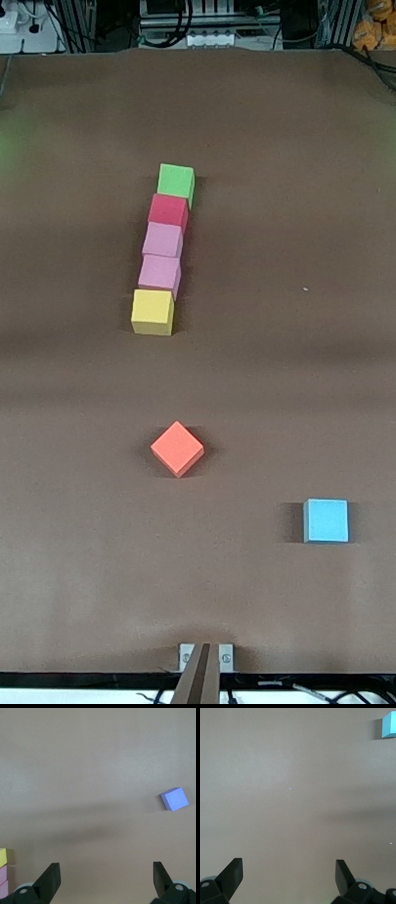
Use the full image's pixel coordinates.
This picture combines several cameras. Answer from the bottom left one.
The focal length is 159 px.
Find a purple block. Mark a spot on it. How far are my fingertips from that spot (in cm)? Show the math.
Where the fingertips would meet: pixel (107, 864), depth: about 16.4 cm
Purple block: pixel (175, 798), depth: about 51.2 cm
Ahead = object depth - fingertip depth = 51.2 - 16.4 = 34.8 cm
Right of the fingertips: about 19.6 cm
Down from the fingertips: about -8.6 cm
Straight-line distance = sqrt(ahead^2 + right^2 + down^2) = sqrt(34.8^2 + 19.6^2 + (-8.6)^2) = 40.9 cm
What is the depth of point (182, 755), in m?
0.545
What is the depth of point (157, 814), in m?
0.573
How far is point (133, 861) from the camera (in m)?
0.596
